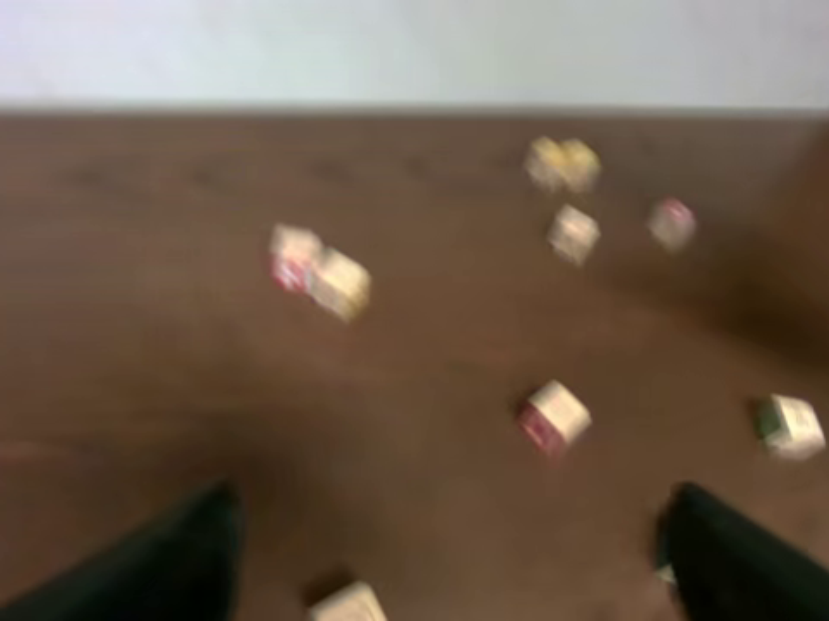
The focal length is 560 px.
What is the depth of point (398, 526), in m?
0.341
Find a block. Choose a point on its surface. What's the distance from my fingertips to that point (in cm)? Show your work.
Where the fingertips would meet: pixel (447, 510), depth ≈ 9.5 cm
Block: pixel (555, 420), depth ≈ 38.0 cm
Ahead = object depth − fingertip depth = 38.0 − 9.5 = 28.5 cm
Right of the fingertips ≈ 7.0 cm
Down from the fingertips ≈ 4.0 cm
Straight-line distance = √(ahead² + right² + down²) = √(28.5² + 7.0² + 4.0²) = 29.6 cm
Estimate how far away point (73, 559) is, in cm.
29.1
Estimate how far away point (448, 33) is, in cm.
58.5
